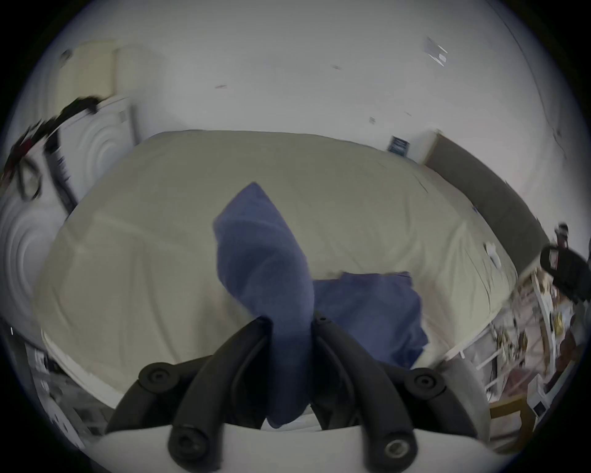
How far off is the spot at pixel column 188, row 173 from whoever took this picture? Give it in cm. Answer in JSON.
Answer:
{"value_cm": 44.7}
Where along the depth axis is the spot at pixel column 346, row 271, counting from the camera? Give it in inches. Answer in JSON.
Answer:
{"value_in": 12.2}
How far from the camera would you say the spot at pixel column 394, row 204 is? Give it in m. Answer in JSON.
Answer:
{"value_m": 0.511}
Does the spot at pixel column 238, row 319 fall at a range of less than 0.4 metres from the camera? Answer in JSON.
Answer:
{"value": true}
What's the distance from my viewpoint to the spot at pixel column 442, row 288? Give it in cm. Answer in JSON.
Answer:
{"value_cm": 31.6}
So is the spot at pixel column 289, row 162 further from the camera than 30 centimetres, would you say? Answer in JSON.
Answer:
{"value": true}
